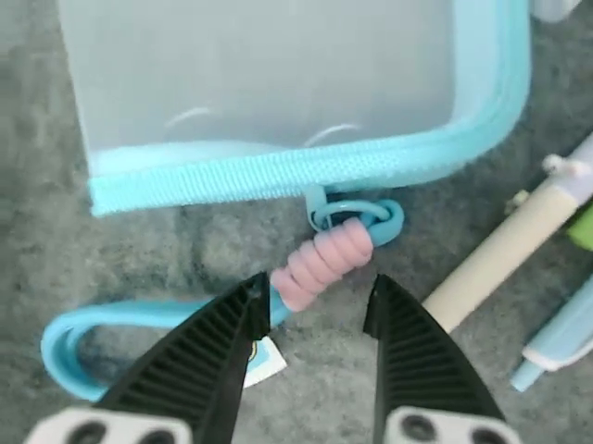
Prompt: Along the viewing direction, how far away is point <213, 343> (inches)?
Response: ~4 inches.

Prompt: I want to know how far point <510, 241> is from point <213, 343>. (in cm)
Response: ~9 centimeters.

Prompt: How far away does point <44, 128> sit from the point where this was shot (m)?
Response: ~0.14 meters.

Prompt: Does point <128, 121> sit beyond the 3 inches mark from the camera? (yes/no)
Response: Yes.

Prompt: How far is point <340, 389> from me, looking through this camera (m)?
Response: ~0.14 meters.

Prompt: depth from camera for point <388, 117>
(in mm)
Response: ~131 millimeters.

